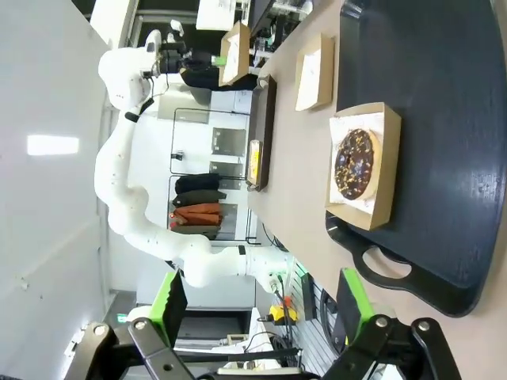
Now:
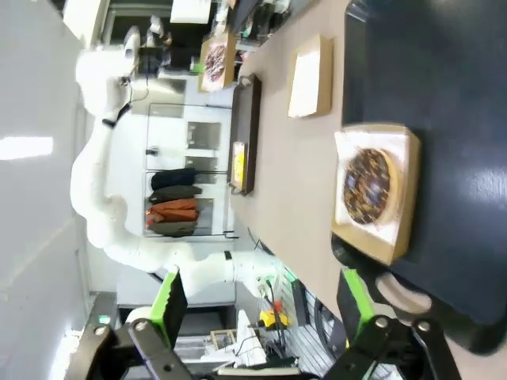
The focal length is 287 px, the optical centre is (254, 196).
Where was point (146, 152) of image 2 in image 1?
[172, 156]
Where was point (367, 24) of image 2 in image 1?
[360, 19]
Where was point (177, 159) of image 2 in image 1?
[202, 164]
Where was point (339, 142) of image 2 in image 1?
[333, 127]
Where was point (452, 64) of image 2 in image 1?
[426, 46]
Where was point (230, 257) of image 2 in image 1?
[244, 252]
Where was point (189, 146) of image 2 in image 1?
[214, 152]
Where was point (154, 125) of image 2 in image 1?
[181, 130]
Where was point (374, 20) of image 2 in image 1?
[366, 16]
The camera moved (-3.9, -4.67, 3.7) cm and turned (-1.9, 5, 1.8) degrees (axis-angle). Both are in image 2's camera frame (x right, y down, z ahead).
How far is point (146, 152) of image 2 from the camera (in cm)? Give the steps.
Same point in image 1: (172, 156)
Lens distortion: too large to triangulate
Estimated depth ≈ 415.1 cm
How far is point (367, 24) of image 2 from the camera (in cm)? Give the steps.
Same point in image 1: (360, 19)
Lens distortion: too large to triangulate
Estimated depth ≈ 34.6 cm
